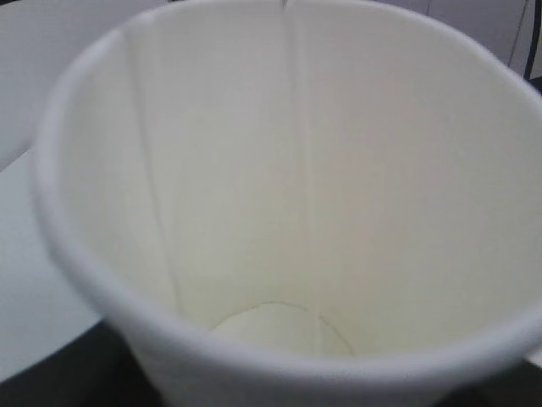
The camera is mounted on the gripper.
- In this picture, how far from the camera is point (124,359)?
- 7.5cm
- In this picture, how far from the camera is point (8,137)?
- 56.2cm
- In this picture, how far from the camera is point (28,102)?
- 59.3cm
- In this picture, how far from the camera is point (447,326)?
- 8.8cm
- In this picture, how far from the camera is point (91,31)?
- 65.3cm
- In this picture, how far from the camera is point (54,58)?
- 62.0cm
